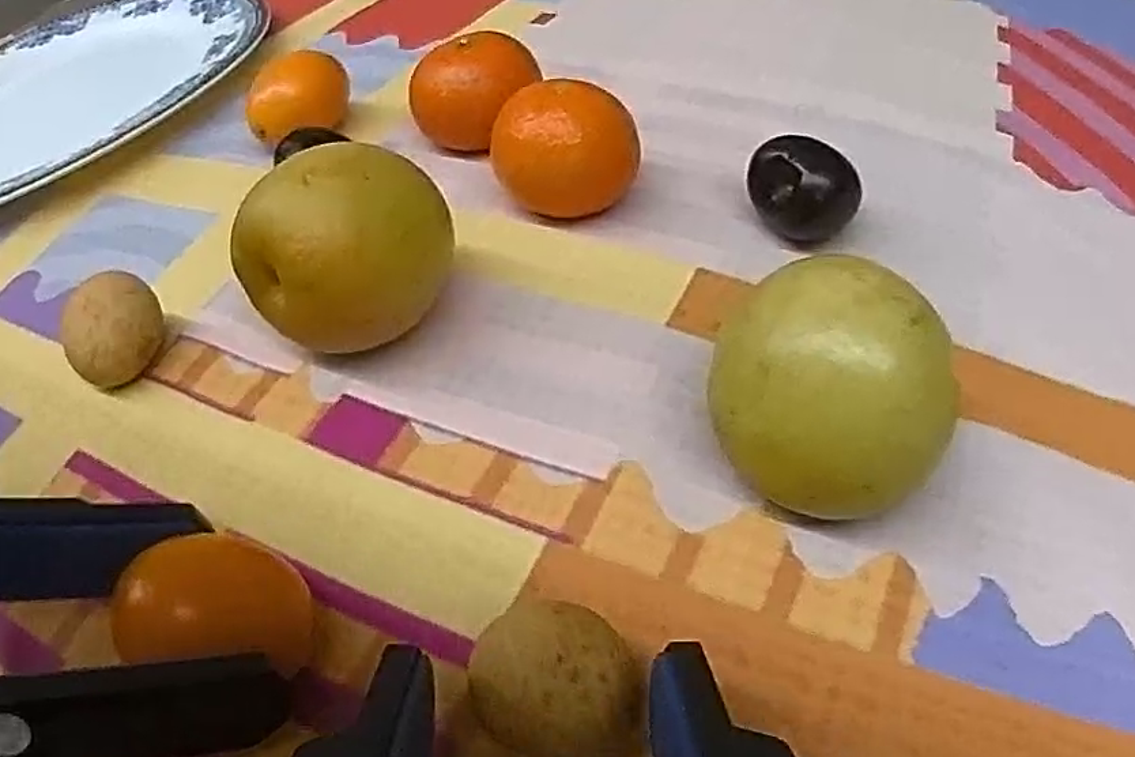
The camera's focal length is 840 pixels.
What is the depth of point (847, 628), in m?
0.14
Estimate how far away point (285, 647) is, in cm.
13.2
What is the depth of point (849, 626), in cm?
14.3
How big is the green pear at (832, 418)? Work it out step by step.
Actual span ≈ 4.8 cm
Endpoints: (832, 253), (832, 518)
Apparent span = 518 − 253 = 265 px
